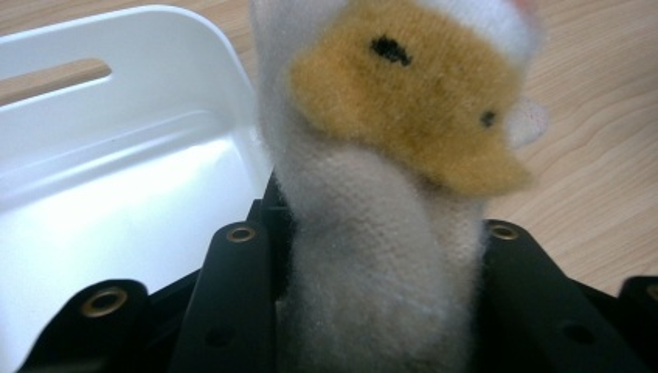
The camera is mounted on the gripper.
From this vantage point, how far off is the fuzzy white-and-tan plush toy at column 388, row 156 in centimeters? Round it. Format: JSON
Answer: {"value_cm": 7}
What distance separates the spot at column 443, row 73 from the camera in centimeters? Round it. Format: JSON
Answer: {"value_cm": 6}
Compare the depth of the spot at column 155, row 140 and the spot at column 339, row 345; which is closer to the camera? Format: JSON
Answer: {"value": "spot at column 339, row 345"}
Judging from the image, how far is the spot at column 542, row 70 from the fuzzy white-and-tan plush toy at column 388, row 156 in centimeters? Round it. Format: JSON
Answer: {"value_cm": 31}
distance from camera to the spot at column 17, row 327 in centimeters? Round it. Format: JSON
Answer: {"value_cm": 21}
